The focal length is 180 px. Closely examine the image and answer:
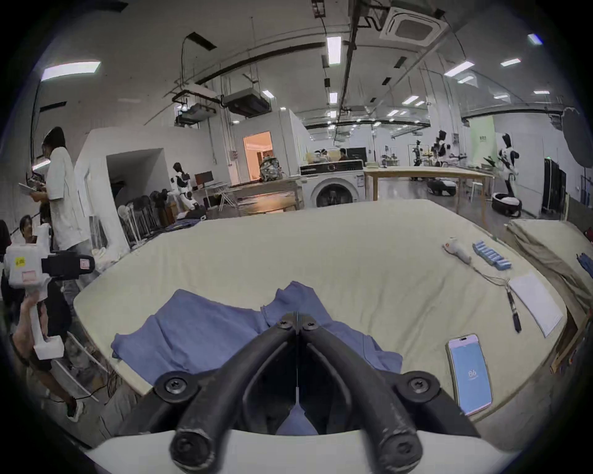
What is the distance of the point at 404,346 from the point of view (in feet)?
0.751

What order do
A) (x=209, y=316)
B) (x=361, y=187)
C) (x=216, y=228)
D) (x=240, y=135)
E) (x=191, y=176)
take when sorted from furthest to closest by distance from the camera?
(x=240, y=135) > (x=191, y=176) > (x=361, y=187) > (x=216, y=228) > (x=209, y=316)

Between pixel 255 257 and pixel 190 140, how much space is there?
6.391 m

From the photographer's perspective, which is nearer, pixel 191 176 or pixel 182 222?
pixel 182 222

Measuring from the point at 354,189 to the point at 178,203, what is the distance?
5.089 m

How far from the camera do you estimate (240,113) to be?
4934mm

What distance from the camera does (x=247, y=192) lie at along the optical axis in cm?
183.2

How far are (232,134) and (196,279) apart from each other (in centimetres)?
706.0

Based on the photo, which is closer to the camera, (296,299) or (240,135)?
(296,299)

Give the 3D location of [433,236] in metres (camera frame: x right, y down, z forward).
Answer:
(0.520, -0.002, 0.534)

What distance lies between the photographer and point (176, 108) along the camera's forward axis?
4141mm

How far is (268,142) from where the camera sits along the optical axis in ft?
19.637

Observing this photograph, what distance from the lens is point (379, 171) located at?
57.61 inches

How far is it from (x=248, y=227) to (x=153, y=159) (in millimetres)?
5634

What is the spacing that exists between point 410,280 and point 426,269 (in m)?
0.072

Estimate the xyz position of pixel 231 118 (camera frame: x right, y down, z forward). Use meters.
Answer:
(-2.567, -4.657, 5.589)

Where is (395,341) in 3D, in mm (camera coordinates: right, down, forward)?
(177, 186, 244)

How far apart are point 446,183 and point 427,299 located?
430.4 cm

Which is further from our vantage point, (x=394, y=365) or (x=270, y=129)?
(x=270, y=129)

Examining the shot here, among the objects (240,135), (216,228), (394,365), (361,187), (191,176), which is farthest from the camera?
(240,135)

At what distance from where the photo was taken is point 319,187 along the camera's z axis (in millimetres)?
1585

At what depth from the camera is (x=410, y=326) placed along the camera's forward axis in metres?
0.262

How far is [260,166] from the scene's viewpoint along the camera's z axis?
6.097ft
